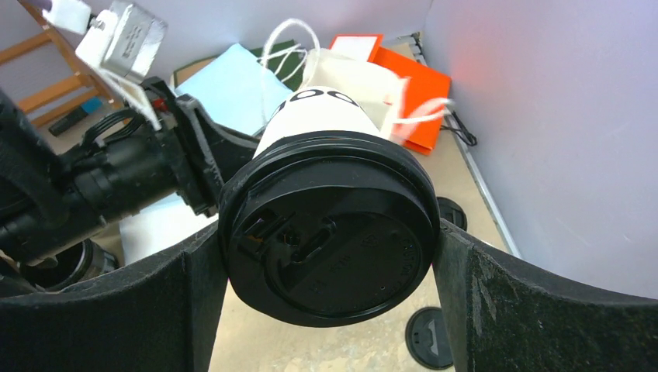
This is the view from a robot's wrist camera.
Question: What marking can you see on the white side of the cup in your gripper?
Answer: There are black curved outlines, like part of a printed drawing, on the white side.

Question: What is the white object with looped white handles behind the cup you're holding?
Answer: It looks like a white paper bag with rope-like handles.

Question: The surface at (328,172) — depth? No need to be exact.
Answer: 11 cm.

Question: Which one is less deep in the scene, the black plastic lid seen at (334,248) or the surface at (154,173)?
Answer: The black plastic lid seen at (334,248).

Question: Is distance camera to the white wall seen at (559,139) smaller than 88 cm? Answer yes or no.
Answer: Yes.

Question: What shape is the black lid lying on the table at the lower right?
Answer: Round, like a disc.

